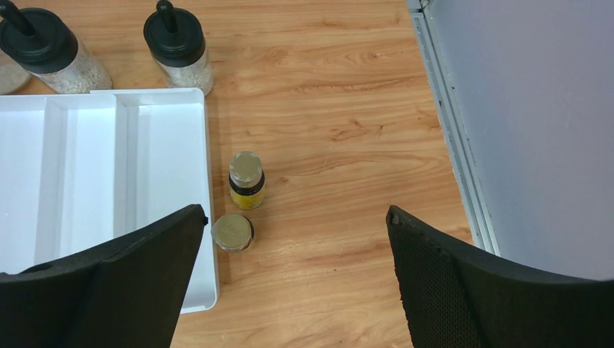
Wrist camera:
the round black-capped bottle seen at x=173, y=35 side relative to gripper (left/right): left
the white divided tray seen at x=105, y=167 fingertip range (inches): 13.7
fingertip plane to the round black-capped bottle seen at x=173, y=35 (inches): 9.8
